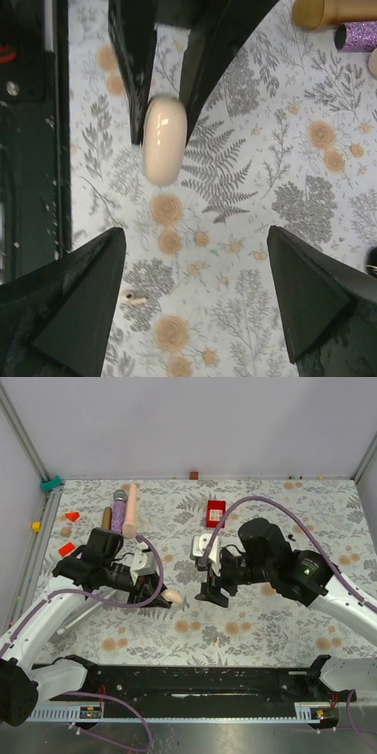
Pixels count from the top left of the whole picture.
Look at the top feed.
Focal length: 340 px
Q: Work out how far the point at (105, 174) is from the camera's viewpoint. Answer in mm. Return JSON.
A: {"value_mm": 424}
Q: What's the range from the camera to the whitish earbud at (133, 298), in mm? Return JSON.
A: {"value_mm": 399}
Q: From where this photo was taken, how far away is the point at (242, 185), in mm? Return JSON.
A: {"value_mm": 440}
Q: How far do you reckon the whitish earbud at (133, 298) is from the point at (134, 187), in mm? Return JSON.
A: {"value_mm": 134}
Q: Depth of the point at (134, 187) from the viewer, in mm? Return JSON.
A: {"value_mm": 425}
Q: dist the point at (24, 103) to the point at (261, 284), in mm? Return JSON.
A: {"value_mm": 371}
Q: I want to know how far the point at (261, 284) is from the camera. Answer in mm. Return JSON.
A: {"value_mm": 418}
